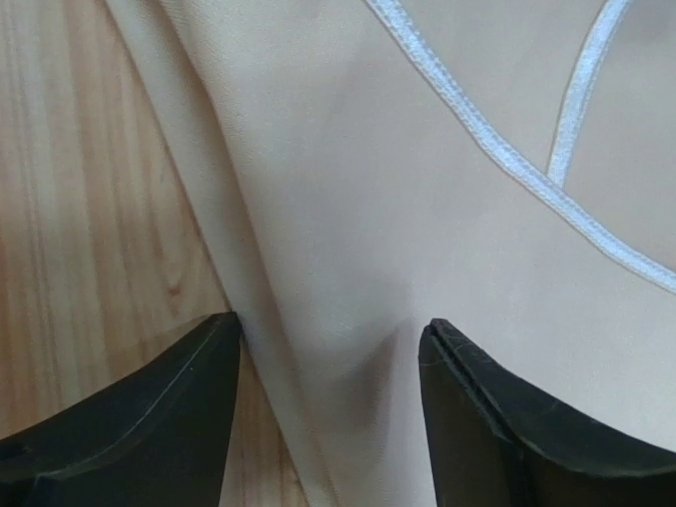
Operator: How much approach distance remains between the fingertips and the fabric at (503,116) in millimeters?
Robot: 72
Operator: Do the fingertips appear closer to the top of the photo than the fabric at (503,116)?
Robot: no
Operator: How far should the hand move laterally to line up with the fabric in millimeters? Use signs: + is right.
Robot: +52
